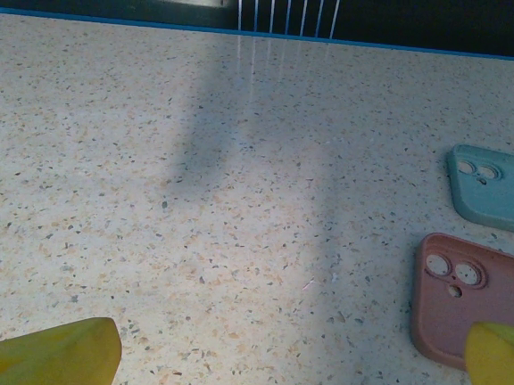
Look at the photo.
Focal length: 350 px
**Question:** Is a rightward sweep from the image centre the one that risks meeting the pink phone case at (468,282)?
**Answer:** yes

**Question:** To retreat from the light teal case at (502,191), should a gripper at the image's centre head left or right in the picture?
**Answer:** left

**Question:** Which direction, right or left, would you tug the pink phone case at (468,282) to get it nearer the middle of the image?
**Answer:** left

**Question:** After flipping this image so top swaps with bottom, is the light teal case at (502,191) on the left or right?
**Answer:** right

